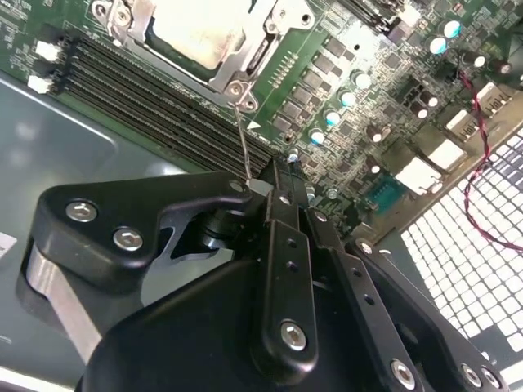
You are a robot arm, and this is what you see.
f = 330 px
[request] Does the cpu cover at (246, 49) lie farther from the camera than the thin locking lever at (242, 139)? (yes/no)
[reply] No.
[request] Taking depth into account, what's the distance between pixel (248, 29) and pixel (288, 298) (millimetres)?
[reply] About 147 mm.
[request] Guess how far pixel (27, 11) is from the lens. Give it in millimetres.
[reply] About 172 mm.
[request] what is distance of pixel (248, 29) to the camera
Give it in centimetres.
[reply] About 16.8 cm.
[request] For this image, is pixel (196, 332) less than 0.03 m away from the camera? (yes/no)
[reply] No.
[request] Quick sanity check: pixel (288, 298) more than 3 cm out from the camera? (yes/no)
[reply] Yes.
